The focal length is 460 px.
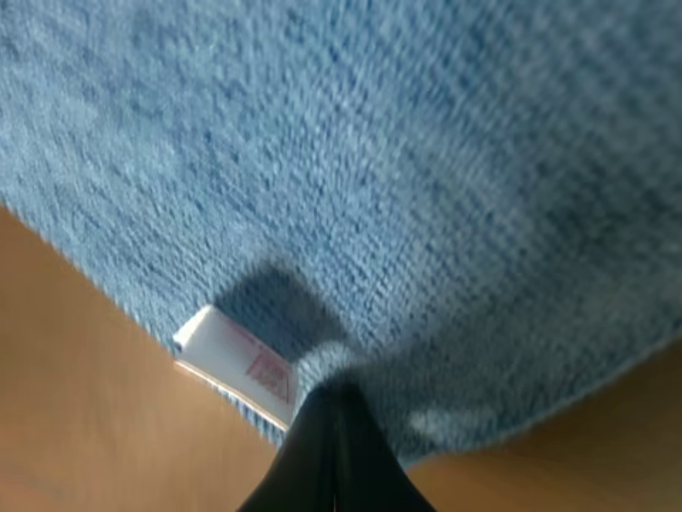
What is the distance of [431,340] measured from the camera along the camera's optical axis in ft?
0.28

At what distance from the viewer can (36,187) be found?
9.8 cm

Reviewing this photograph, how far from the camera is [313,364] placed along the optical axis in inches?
3.72

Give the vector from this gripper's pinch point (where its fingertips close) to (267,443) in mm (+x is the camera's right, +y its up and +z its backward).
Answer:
(-15, -10, -15)

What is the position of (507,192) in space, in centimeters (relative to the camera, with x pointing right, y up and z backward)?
(2.5, 1.0, -7.0)

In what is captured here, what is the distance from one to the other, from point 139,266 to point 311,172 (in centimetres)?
4.6

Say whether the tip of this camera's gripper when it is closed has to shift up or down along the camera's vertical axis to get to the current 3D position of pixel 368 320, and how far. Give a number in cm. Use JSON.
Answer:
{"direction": "up", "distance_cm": 2.2}

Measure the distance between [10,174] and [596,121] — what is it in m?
0.11

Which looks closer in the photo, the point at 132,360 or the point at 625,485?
the point at 625,485

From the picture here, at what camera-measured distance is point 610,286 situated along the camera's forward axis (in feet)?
0.23

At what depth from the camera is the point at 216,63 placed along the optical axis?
7.7cm

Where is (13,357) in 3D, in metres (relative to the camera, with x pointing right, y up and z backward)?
(-0.095, -0.030, -0.130)

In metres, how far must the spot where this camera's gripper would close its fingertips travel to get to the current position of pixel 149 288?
0.05

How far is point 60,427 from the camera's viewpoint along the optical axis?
13.9cm

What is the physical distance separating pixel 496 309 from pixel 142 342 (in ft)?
0.26

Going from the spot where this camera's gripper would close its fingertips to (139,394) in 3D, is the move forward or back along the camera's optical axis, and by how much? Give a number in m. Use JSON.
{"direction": "forward", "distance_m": 0.023}

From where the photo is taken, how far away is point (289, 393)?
95mm

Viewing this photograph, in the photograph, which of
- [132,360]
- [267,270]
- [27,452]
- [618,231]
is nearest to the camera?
[618,231]

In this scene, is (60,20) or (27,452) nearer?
(60,20)

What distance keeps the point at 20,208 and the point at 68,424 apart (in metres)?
0.07

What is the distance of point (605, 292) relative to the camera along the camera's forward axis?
0.236 ft

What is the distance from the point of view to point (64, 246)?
0.10 meters

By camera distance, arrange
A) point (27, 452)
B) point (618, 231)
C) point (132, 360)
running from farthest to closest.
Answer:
point (27, 452), point (132, 360), point (618, 231)

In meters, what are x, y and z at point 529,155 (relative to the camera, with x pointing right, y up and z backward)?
(0.027, 0.015, -0.067)

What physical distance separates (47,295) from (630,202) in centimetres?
12.5

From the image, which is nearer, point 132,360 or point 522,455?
point 522,455

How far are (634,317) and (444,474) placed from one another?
0.05 meters
